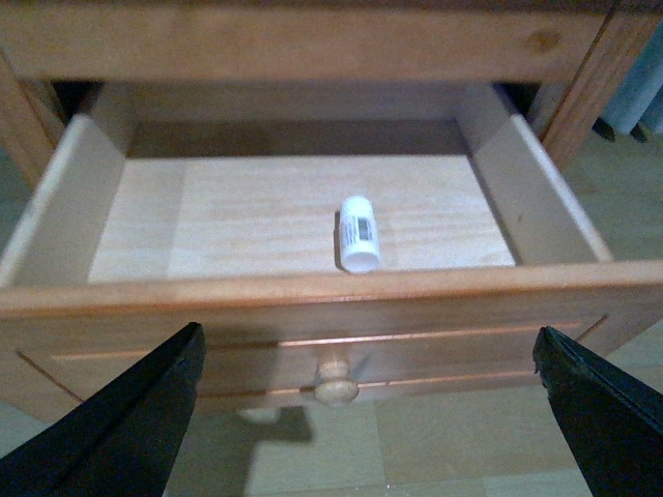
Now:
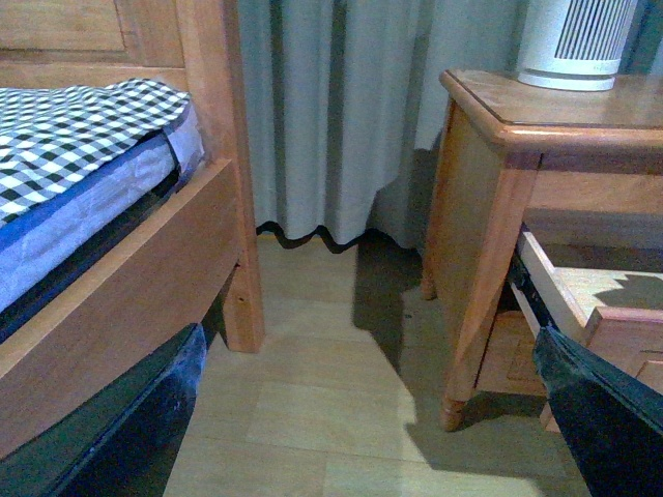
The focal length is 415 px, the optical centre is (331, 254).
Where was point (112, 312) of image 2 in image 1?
out of view
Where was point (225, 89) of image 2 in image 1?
out of view
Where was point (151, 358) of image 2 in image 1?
on the gripper
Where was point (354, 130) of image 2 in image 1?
out of view
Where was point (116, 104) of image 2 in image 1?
out of view
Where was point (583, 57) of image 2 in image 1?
out of view
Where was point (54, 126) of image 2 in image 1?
out of view
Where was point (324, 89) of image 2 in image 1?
out of view
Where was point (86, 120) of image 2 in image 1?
out of view
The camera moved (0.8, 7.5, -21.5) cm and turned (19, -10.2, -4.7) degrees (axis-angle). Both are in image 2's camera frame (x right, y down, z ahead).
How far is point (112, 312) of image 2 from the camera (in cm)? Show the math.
In image 1: out of view, so can't triangulate
Depth: about 32.1 cm
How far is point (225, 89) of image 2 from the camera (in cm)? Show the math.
In image 1: out of view, so can't triangulate
Depth: about 51.4 cm
